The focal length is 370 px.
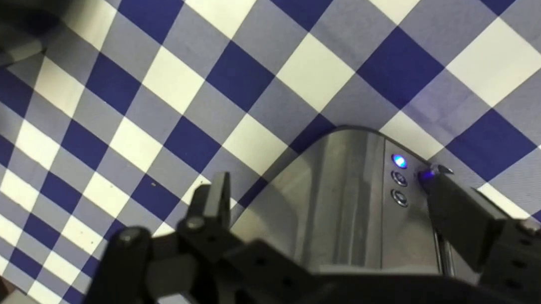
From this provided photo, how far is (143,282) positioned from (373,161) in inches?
6.84

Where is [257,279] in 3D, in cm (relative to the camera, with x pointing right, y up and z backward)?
(-0.3, -3.0, -8.5)

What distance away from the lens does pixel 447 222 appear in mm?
149

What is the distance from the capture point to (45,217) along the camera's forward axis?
434 millimetres

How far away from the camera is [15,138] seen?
383 millimetres

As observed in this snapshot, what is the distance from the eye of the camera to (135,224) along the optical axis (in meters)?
0.40

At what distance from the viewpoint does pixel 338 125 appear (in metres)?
0.29

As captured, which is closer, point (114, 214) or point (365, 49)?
point (365, 49)

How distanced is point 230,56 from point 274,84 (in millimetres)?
41

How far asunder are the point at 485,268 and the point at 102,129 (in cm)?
34.1

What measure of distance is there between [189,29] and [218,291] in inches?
9.18

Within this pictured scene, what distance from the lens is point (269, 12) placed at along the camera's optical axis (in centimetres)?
26.4

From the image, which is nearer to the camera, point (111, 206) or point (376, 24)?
point (376, 24)

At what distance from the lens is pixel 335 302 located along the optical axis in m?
0.07

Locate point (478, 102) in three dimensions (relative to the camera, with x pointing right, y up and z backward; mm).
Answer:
(145, 35, -260)

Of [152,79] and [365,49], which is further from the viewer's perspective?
[152,79]

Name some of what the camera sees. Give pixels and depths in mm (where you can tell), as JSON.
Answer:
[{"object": "dark knob", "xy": [428, 176]}, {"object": "button", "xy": [400, 161], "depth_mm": 249}]

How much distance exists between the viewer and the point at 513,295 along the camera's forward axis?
81 mm
